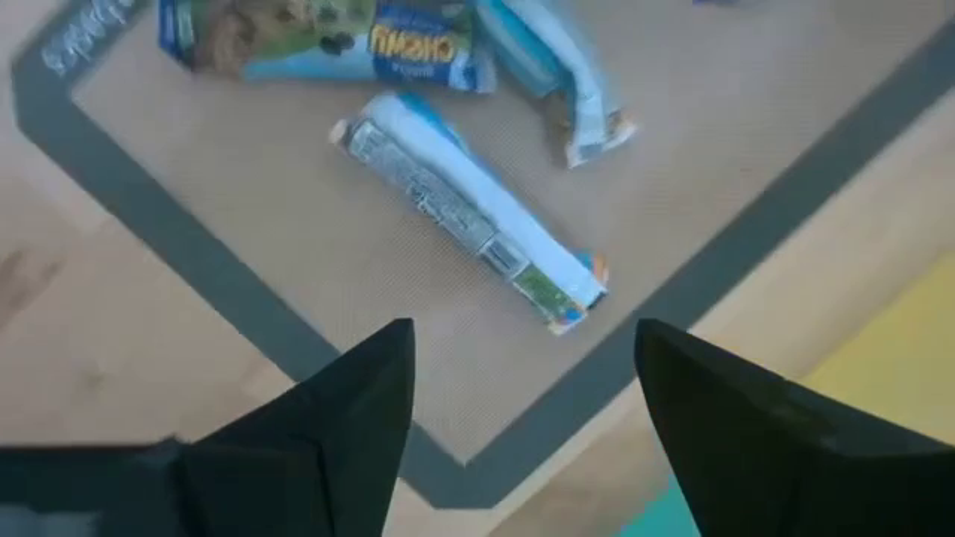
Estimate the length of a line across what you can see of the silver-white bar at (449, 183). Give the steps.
Actual size ≈ 12.9 cm
Edge pixels: (363, 109), (592, 306)
Size in pixels = sqrt((592 - 363)^2 + (306 - 109)^2) = 302 px
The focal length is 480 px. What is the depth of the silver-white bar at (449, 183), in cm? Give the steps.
Depth = focal length * actual size / size in pixels = 480 * 12.9 / 302 = 20.5 cm
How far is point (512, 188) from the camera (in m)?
0.221
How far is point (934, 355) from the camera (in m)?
0.246
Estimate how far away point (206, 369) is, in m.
0.225
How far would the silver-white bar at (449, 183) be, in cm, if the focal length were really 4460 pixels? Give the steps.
Depth = focal length * actual size / size in pixels = 4460 * 12.9 / 302 = 190.5 cm
